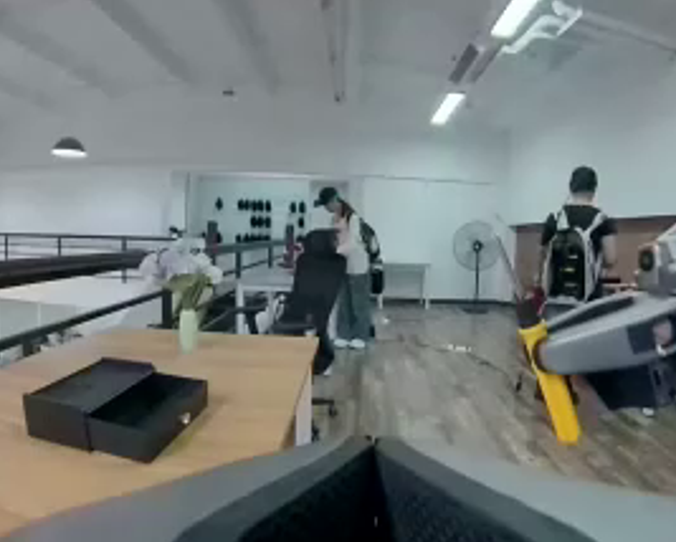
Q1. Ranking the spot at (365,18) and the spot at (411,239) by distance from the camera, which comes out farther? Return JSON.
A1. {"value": "spot at (411,239)"}

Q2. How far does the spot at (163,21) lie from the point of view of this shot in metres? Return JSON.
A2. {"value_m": 3.83}

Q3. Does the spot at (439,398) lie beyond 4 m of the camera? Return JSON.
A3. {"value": false}

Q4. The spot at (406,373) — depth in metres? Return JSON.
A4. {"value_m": 3.25}

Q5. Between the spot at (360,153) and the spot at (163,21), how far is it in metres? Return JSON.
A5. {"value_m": 3.36}

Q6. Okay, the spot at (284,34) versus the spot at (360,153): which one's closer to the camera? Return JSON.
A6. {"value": "spot at (284,34)"}

